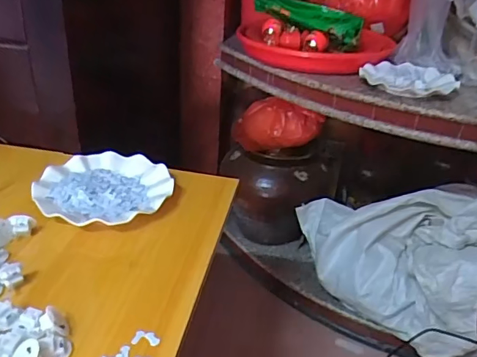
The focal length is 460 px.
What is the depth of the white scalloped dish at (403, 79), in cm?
90.1
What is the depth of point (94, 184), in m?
0.643
